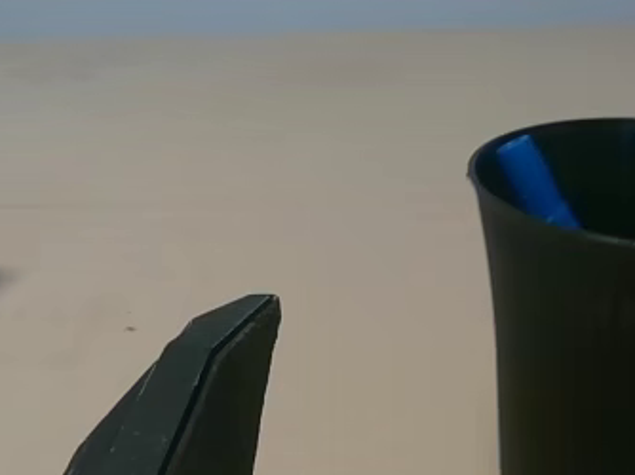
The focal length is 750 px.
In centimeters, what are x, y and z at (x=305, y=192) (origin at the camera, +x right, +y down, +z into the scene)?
(-0.7, -2.8, 47.8)

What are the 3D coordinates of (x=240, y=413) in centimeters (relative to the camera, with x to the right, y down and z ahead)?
(-1.0, 2.5, 10.5)

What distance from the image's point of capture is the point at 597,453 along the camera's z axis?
0.158 metres

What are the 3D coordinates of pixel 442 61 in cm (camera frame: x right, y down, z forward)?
(13.7, -19.2, 81.3)

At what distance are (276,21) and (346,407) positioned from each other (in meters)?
1.181

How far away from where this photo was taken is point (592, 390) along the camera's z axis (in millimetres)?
150

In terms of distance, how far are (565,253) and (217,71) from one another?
2.436 ft

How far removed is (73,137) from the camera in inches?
24.86

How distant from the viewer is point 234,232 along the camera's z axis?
16.90 inches

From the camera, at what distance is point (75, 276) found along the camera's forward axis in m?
0.394

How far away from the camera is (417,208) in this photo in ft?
1.449

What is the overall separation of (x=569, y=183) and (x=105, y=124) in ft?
1.759

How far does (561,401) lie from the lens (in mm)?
157

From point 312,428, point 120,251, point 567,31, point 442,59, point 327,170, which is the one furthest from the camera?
point 567,31

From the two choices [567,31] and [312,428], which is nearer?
[312,428]

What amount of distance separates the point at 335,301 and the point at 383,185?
0.490 ft

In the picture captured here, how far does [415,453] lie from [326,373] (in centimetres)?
5.9

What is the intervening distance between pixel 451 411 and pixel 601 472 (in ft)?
0.358

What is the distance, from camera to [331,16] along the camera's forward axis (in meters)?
1.347

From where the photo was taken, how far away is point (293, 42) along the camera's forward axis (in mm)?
977

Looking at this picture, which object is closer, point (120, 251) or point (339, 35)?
point (120, 251)

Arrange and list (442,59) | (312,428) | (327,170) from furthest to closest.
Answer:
(442,59) → (327,170) → (312,428)
